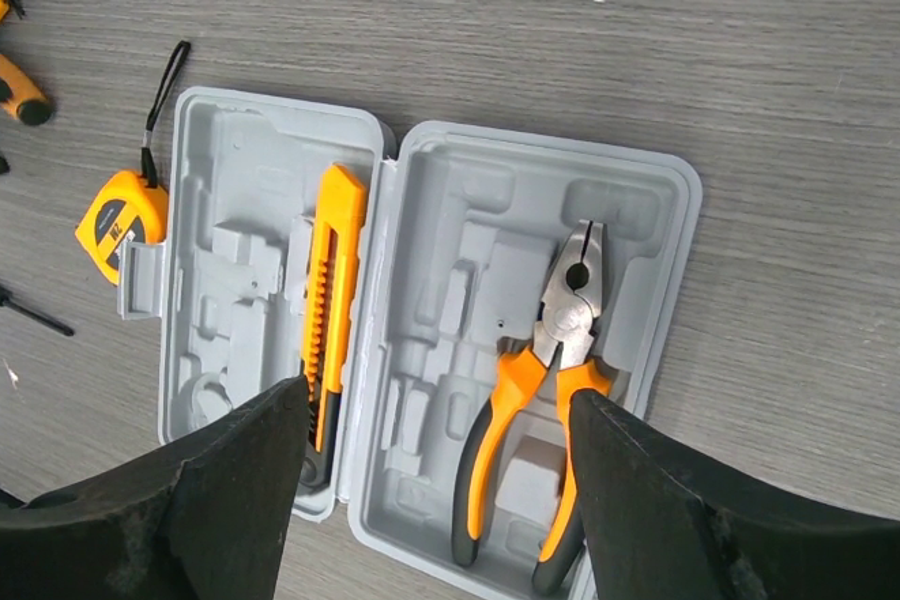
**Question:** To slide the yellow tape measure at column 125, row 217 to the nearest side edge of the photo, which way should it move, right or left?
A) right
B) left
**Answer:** B)

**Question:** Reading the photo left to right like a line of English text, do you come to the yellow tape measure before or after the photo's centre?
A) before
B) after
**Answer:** A)

